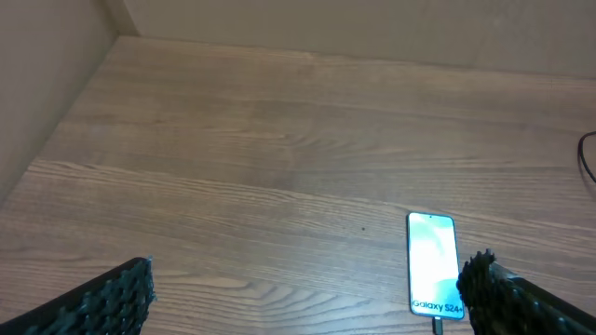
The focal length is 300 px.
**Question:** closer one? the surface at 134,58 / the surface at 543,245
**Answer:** surface at 543,245

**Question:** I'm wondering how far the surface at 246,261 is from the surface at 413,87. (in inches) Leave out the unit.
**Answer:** 20.0

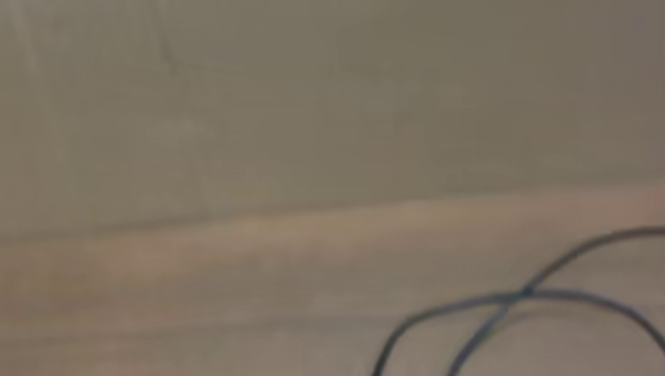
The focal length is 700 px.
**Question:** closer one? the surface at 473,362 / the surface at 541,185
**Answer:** surface at 473,362

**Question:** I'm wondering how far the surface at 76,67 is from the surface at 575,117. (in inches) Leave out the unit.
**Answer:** 18.8

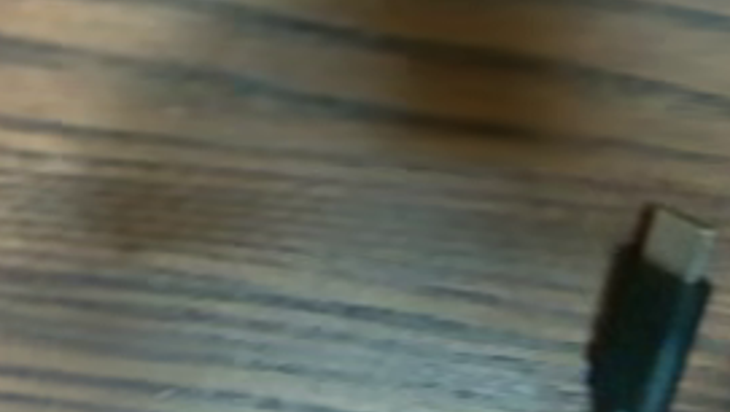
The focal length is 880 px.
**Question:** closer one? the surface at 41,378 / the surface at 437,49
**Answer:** surface at 437,49

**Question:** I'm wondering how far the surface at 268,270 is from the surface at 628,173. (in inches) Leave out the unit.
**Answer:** 2.0

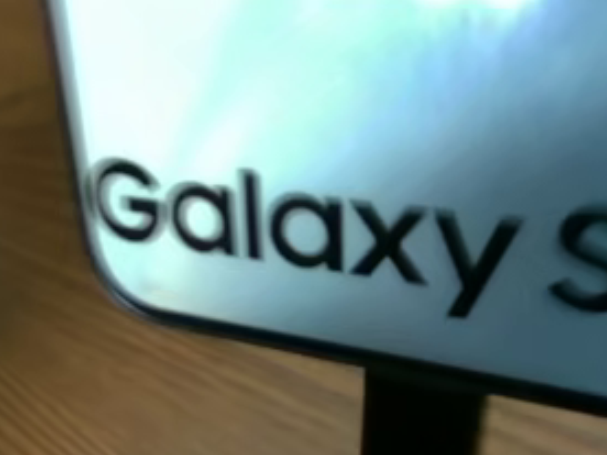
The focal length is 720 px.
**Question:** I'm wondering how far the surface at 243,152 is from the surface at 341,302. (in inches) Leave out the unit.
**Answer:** 0.6

